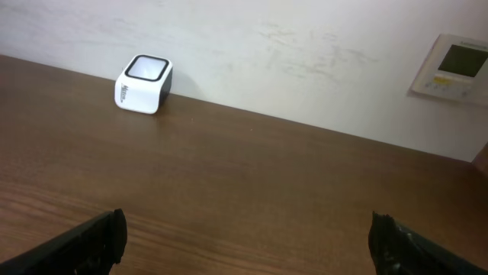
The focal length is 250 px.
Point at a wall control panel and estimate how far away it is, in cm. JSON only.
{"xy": [456, 65], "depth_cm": 52.5}
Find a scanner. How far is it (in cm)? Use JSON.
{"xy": [143, 84], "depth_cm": 49.3}
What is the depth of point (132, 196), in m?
0.318
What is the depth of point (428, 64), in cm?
53.1
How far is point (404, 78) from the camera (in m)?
0.555
